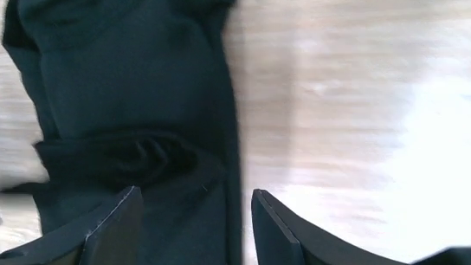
from the fingertips, is the black cloth at (113, 41) under 200 millimeters away
Yes.

